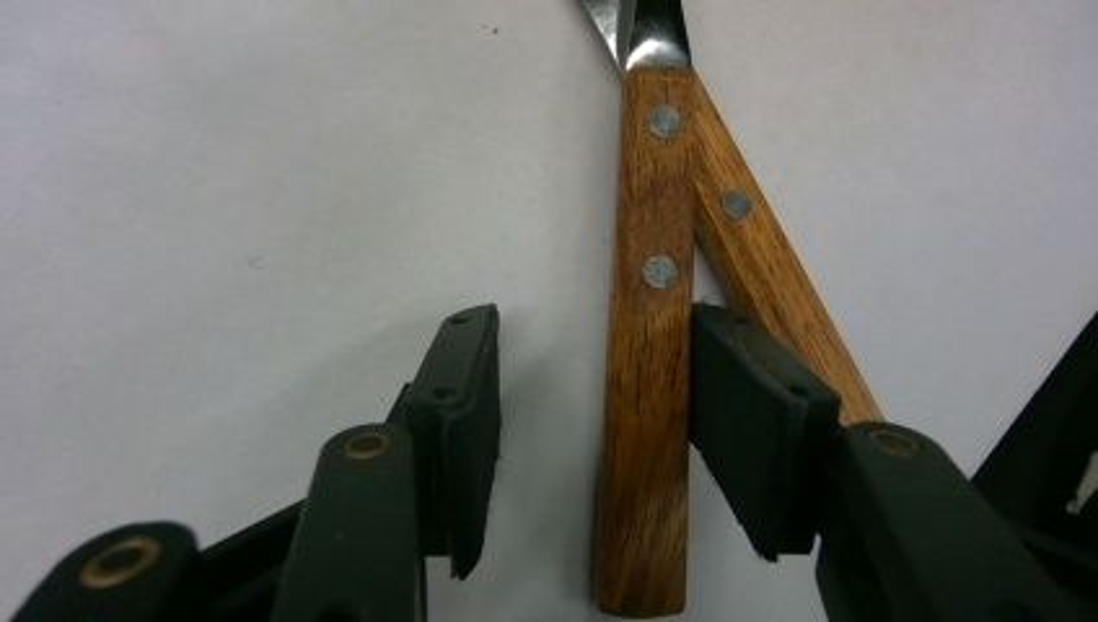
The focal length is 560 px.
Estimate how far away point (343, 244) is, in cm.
11.2
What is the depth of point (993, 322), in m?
0.123
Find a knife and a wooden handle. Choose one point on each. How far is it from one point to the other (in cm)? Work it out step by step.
Knife: at (692, 198), depth ≈ 9.0 cm
Wooden handle: at (643, 478), depth ≈ 9.0 cm
Offset across the image ≈ 4.5 cm
Depth offset = 9.0 − 9.0 = 0.0 cm
Total distance = √(offset across the image² + depth offset²) = √(4.5² + 0.0²) = 4.5 cm
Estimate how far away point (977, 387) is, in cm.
12.1
